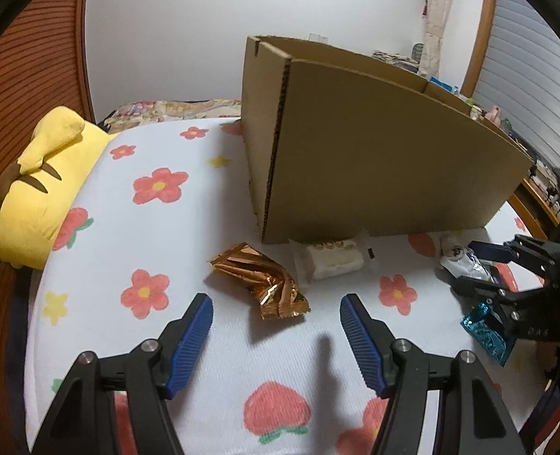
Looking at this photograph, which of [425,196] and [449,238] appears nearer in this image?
[425,196]

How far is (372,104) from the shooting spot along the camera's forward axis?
9.3cm

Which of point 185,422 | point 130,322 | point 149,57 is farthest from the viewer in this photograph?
point 149,57

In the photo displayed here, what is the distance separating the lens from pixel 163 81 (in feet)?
4.728

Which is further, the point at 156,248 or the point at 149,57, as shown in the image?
the point at 149,57

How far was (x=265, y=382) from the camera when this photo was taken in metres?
0.105

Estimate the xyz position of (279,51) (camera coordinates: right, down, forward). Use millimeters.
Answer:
(0, -87, 94)

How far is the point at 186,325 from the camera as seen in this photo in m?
0.083

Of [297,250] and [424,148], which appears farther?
[297,250]

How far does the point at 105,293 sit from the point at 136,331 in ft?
0.121

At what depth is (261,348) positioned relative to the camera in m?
0.117

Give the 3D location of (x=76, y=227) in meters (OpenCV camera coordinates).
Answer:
(-0.173, -0.002, 0.147)

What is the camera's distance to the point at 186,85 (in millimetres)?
1539

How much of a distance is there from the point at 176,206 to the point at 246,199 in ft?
0.194

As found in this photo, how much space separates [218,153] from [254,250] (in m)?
0.139

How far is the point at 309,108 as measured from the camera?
9.3cm

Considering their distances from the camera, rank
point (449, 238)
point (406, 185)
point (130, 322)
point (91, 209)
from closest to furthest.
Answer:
point (130, 322), point (406, 185), point (91, 209), point (449, 238)

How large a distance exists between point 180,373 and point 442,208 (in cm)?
21.8

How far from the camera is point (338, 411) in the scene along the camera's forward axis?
0.096m

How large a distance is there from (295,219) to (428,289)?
12.2 cm

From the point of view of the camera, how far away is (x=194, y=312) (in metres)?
0.094

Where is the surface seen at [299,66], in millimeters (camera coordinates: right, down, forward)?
(8, -64, 78)
